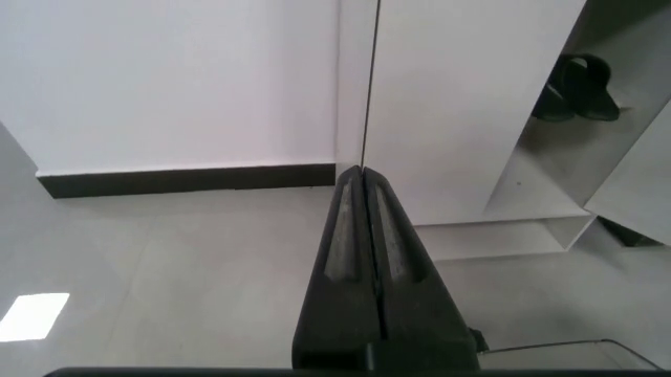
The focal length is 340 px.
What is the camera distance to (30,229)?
2.237 feet

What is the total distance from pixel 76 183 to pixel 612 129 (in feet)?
3.460

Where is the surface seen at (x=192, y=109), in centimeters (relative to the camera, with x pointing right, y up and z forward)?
(-27.9, 16.7, 67.0)

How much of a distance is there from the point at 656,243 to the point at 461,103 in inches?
26.00

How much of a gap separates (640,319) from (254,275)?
0.728 metres

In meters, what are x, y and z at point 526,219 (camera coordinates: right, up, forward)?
(0.356, -0.047, 0.630)

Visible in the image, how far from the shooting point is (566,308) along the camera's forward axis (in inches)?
25.27

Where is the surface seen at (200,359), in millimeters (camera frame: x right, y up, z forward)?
(-212, -263, 541)

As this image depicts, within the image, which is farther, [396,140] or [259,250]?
[259,250]

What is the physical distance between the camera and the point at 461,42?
0.403 metres

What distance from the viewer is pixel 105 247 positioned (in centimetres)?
66.8

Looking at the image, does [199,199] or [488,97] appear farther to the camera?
[199,199]

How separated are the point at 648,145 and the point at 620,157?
41 mm

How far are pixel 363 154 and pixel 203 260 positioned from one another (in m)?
0.393

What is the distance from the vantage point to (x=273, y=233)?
2.350 ft

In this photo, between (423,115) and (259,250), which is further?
(259,250)

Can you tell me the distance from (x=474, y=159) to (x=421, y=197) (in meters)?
0.099

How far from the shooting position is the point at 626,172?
0.571 metres

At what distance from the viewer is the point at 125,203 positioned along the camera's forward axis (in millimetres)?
743

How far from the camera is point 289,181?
0.807 meters

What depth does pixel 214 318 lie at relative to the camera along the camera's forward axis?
58.8 centimetres
